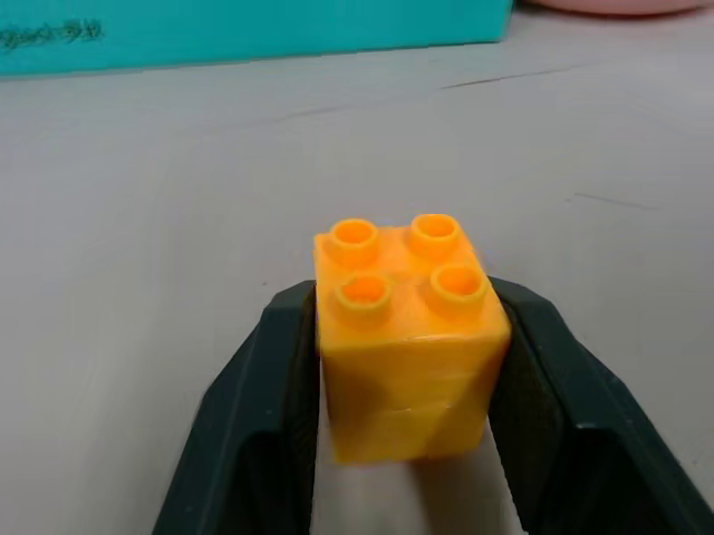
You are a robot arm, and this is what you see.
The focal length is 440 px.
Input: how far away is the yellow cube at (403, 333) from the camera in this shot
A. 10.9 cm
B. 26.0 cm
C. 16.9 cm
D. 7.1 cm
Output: D
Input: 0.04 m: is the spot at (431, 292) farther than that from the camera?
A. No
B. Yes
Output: B
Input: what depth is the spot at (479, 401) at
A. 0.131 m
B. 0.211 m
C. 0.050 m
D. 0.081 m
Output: D
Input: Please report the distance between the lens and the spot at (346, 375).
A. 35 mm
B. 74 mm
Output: B
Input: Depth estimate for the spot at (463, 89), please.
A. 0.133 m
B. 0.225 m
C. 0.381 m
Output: B
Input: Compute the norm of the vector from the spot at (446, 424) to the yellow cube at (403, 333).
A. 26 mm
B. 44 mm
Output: A
